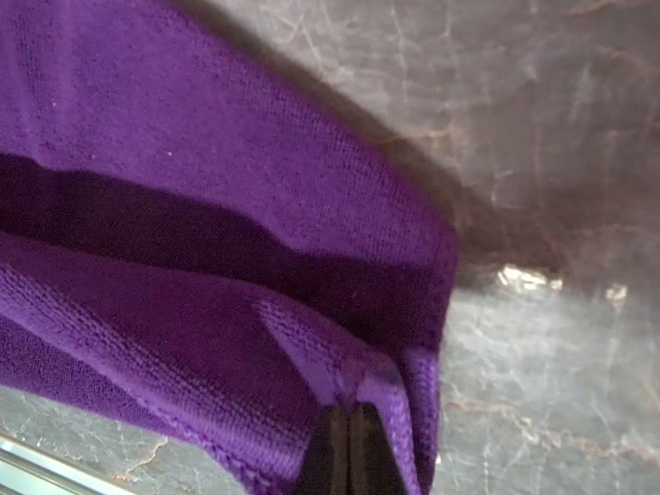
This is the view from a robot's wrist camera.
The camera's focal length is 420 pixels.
find the forward offset of the cloth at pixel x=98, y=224 from the fingertips along the gripper's axis Answer: ~6.6 centimetres
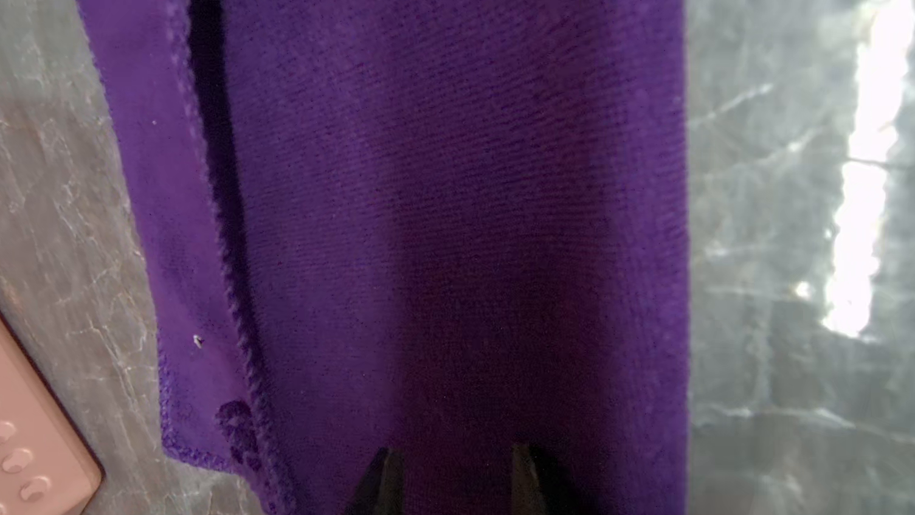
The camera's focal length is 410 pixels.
find the forward offset of the purple dishcloth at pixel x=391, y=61 from the fingertips along the gripper's axis Answer: ~2.5 centimetres
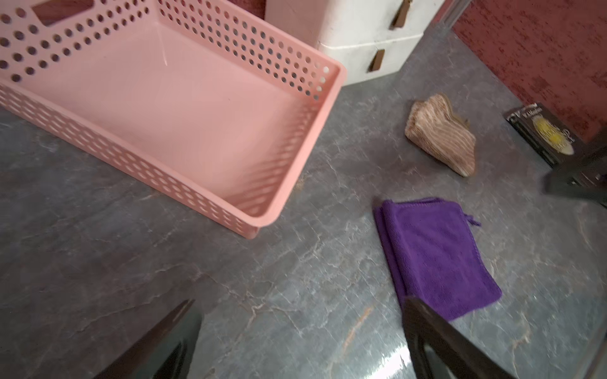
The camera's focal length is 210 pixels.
find the forward offset of the pink basket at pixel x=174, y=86 from the fingertips along the gripper's axis Answer: ~27.7 centimetres
